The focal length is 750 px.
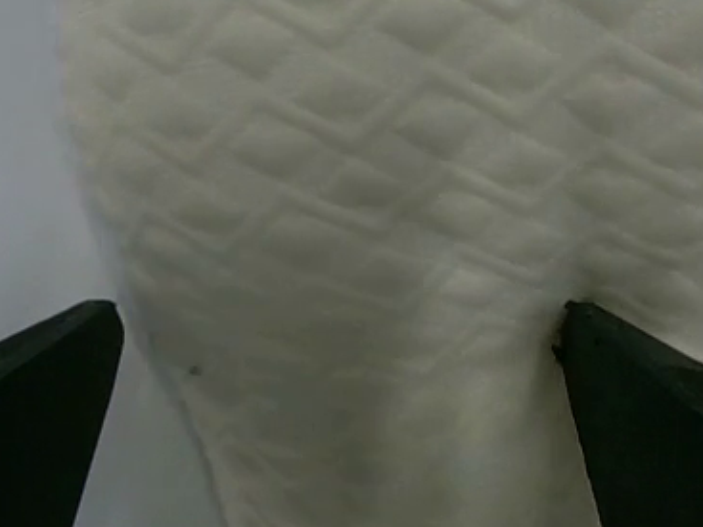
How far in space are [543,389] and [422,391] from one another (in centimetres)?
2.3

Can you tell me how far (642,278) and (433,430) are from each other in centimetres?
4.7

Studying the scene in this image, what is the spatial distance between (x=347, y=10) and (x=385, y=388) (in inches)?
2.65

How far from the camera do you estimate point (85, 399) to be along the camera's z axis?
138mm

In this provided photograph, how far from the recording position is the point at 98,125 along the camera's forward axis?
0.442ft

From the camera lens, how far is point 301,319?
136 millimetres

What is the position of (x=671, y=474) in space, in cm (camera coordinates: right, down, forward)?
(4.2, 2.8, 9.9)

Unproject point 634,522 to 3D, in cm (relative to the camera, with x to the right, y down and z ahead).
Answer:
(4.3, 3.9, 11.3)

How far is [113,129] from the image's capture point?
134 mm

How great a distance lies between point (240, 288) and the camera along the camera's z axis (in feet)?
0.44

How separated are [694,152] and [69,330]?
11.0 centimetres

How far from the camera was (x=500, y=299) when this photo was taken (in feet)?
0.44

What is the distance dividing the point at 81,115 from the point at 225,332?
0.155 ft

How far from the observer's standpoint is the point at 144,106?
0.427 ft

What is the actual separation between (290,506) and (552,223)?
0.252 ft

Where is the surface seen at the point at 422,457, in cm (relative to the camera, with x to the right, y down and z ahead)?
(1.3, 3.6, 14.2)

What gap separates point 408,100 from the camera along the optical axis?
0.397 ft

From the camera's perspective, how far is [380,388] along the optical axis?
140 millimetres
